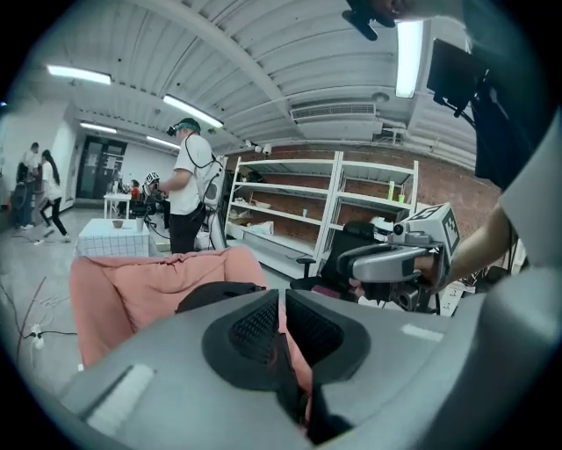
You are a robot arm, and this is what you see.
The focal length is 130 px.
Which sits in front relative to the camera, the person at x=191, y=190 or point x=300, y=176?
the person at x=191, y=190

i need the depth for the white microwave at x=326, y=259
I don't see any white microwave in this image.

